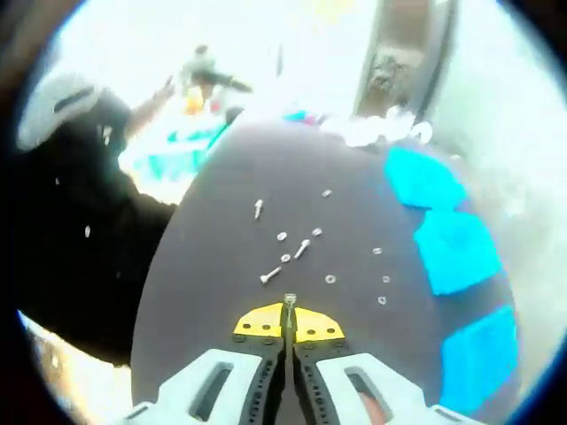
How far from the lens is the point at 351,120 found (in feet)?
1.743

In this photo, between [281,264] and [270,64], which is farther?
[270,64]

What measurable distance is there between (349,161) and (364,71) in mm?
1407

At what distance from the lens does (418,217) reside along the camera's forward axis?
0.281 m

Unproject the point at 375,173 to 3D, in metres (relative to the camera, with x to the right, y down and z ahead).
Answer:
(0.162, -0.089, 0.345)

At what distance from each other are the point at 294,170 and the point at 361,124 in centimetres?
35.7

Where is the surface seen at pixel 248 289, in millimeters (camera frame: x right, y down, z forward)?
(-48, 75, 186)

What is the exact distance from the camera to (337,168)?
0.339 meters

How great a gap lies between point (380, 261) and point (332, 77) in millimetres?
1618

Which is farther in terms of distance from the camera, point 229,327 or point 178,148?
point 178,148

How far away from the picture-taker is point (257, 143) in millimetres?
374

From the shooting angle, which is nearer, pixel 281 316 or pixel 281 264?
pixel 281 316

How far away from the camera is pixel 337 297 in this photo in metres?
0.188

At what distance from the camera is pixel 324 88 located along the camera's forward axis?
1.331m

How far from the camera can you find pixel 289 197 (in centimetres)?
27.7

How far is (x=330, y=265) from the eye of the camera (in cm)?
21.4

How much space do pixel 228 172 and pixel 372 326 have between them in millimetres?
313
